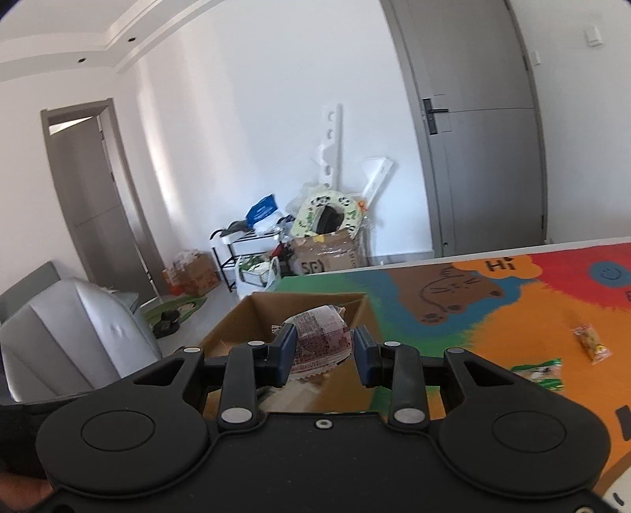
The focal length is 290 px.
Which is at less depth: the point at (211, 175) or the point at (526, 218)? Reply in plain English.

For the point at (211, 175) versus the point at (526, 218), closer to the camera is the point at (526, 218).

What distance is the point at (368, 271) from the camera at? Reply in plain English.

From the lens, the point at (368, 271) is about 0.56 m away.

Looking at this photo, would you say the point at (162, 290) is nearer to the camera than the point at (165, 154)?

no

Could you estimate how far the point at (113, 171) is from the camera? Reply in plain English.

From the lens, the point at (113, 171) is about 2.09 m away.

